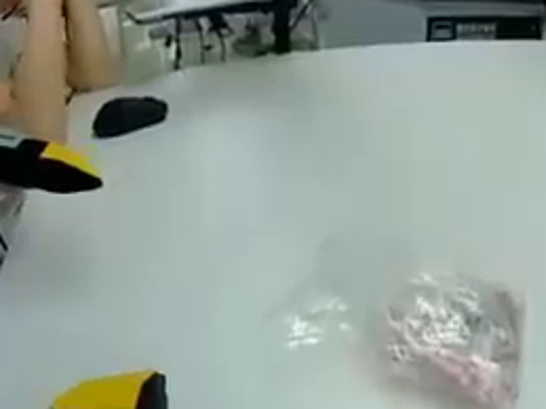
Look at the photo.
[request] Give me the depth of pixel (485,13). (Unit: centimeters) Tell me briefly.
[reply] Somewhere near 220.4cm.
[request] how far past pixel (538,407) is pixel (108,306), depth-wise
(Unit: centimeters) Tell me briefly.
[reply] About 10.2cm.
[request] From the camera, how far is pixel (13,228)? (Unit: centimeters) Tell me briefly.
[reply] Looks like 35.9cm.
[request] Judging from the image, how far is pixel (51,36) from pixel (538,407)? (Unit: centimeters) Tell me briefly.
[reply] 61.0cm
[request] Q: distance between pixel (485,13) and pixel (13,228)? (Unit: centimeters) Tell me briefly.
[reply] That's roughly 261.3cm.
